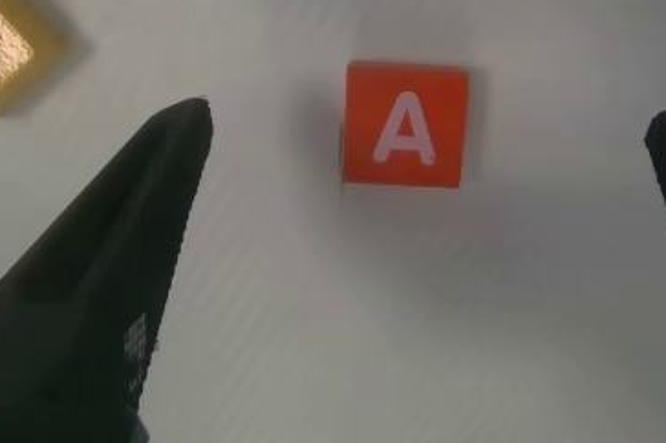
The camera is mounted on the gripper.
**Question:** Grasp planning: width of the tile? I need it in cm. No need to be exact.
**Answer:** 3 cm, roughly.

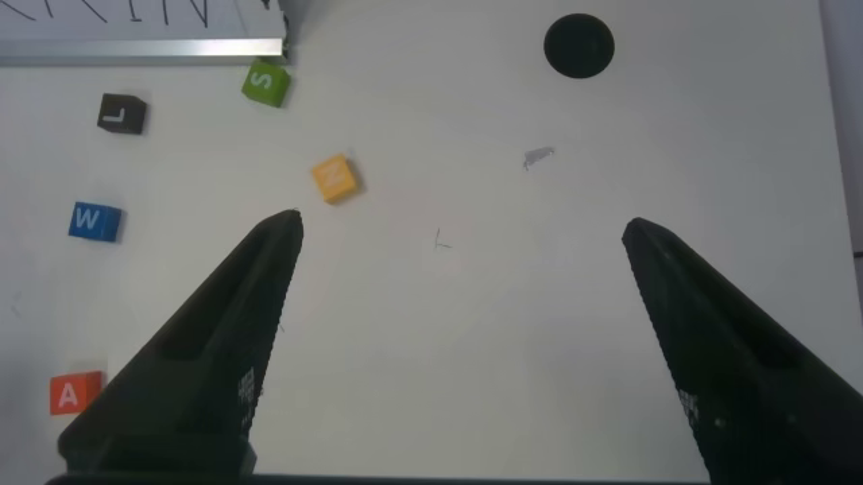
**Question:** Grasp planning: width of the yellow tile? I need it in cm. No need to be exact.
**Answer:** 3 cm, roughly.

